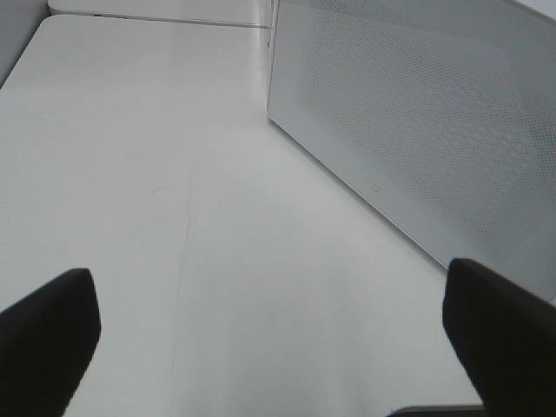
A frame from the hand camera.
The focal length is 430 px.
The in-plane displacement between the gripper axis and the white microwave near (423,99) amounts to 5.0 inches to the right and 0.6 inches up.
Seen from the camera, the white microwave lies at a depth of 14.1 inches.
